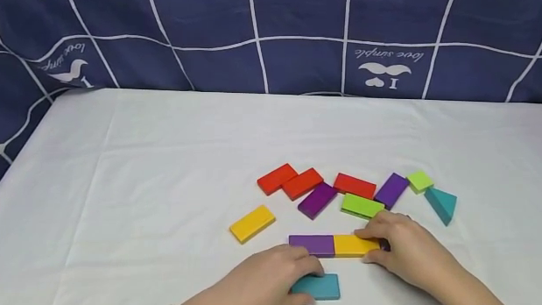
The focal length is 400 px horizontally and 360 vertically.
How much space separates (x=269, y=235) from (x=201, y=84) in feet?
1.158

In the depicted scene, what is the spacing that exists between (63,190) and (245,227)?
0.296m

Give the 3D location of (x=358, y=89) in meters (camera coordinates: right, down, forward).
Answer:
(0.170, -0.135, 0.763)

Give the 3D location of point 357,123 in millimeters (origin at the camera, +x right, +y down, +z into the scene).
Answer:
(152, -57, 699)

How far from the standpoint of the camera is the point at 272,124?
710 mm

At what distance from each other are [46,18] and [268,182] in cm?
46.0

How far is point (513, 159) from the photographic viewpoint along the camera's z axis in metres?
0.648

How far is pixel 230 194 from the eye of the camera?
63.0 cm

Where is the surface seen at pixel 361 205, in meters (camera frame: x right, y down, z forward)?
(0.133, 0.084, 0.607)

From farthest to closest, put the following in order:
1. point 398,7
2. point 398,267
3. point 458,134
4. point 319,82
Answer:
point 319,82 → point 458,134 → point 398,7 → point 398,267

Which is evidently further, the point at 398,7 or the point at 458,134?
the point at 458,134

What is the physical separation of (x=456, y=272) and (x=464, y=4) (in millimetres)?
401

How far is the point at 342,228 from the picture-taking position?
58.4cm

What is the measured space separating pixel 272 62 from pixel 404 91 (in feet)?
0.843

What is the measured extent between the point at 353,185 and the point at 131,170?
35.3 centimetres

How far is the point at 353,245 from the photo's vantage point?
566mm

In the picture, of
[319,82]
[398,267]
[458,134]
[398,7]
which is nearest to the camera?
[398,267]

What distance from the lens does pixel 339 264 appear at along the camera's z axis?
1.838 ft

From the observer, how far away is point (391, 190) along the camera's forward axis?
2.028ft

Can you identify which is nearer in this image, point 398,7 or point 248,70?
point 398,7

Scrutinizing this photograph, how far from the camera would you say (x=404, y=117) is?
709 millimetres

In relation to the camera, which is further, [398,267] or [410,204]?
[410,204]

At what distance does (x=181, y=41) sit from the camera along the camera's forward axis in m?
0.648
